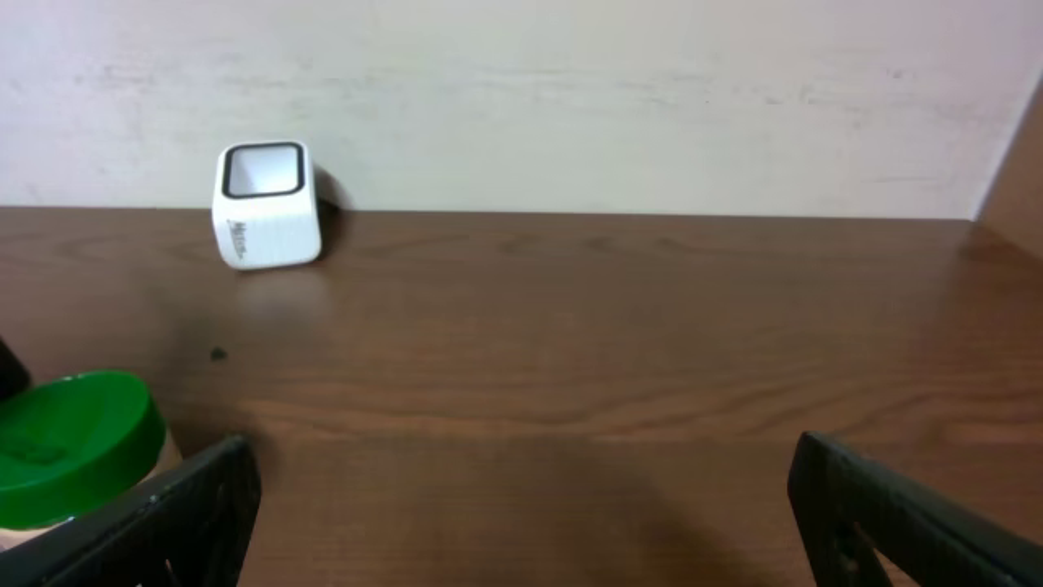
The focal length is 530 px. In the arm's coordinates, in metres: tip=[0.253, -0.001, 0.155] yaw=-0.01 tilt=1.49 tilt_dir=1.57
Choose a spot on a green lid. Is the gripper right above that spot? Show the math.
Green lid: at (82, 426)
Where the gripper would land: below the picture
Offset right in the picture: about -0.176 m
Offset up in the picture: about 0.089 m
Picture right, in the arm's axes = (cos(yaw), sin(yaw)) = (cos(-0.01), sin(-0.01)) = (1.000, -0.010)
Picture up, in the arm's axes = (-sin(yaw), cos(yaw)) = (0.010, 1.000)
Move = offset right * picture right + offset up * picture up = -0.176 * (1.000, -0.010) + 0.089 * (0.010, 1.000) = (-0.175, 0.091) m
Goal = tip + move = (0.253, -0.001) + (-0.175, 0.091) = (0.078, 0.090) m
Length of the move = sqrt((-0.175)^2 + 0.091^2) = 0.197 m
Lined up (within 0.02 m)? 0.197 >= 0.02, so no
